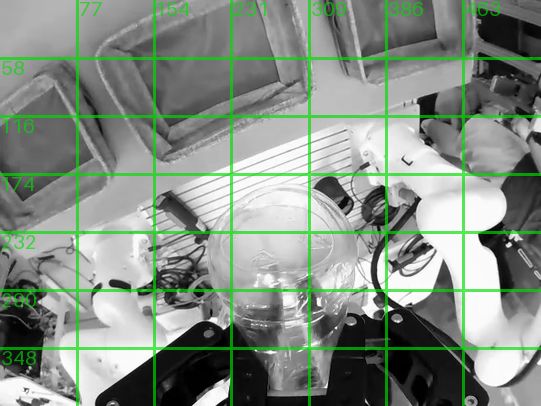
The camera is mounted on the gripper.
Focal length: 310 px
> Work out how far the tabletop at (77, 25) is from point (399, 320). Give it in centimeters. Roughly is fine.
Approximately 53cm
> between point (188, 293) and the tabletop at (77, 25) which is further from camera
Point (188, 293)
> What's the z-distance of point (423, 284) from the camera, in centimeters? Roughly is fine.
Approximately 129cm
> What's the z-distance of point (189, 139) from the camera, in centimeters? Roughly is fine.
Approximately 50cm
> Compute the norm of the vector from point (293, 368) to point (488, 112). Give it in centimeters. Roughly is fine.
Approximately 246cm
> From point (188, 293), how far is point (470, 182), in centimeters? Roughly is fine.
Approximately 87cm
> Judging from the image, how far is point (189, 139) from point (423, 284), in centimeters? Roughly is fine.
Approximately 125cm
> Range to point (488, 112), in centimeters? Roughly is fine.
Approximately 181cm
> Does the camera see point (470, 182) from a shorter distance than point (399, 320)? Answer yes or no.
No
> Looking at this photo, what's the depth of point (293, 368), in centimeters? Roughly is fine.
Approximately 10cm
